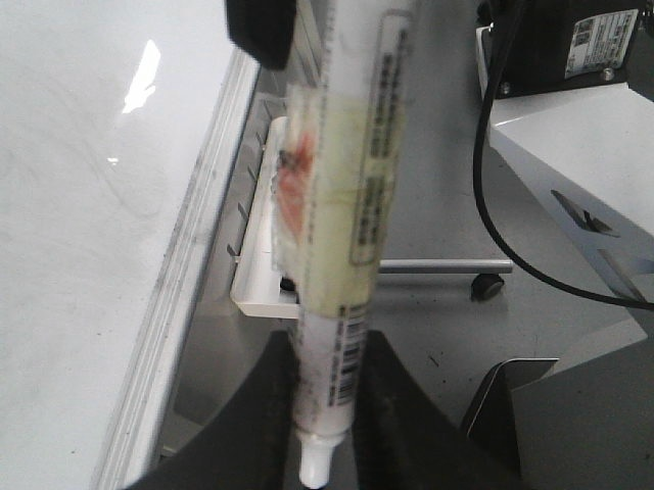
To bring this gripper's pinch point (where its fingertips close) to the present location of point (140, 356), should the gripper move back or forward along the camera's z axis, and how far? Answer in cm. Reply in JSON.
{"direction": "forward", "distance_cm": 10.4}

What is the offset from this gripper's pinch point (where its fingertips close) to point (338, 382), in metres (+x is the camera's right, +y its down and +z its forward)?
(0.003, -0.002, -0.016)

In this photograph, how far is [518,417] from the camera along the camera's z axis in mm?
765

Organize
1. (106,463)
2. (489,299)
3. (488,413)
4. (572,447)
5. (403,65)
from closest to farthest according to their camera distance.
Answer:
(403,65) → (106,463) → (572,447) → (488,413) → (489,299)

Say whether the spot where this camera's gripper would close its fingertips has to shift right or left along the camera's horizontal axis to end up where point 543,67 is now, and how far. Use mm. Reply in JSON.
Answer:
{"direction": "right", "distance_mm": 153}

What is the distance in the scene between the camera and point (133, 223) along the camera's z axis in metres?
0.24

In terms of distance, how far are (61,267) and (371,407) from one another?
17.7 centimetres

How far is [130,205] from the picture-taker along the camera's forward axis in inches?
9.64

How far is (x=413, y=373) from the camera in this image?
104.2 cm

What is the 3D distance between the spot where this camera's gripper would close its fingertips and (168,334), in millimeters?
134

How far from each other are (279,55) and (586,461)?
592 mm

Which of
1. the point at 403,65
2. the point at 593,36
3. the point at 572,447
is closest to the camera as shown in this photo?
the point at 403,65

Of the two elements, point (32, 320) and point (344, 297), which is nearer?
point (344, 297)

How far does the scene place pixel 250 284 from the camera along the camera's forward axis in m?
0.41

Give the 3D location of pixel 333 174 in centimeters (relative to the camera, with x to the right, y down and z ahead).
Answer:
(0.1, -0.9, 8.5)

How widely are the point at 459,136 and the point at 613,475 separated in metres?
1.02

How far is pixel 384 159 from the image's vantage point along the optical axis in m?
0.09

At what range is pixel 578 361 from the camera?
2.014ft

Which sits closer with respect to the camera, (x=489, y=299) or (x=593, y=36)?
(x=593, y=36)

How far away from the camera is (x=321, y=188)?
8.6 centimetres

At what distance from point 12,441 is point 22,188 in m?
0.10

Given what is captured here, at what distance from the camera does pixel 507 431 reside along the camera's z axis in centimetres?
79.7

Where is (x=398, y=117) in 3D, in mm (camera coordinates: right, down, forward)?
(12, -18, 83)

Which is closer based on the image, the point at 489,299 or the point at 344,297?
the point at 344,297

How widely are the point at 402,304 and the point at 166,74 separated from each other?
920mm

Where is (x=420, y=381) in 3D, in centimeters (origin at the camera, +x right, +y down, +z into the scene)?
(18.8, 31.9, 102.8)

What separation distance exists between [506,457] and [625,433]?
33.2 cm
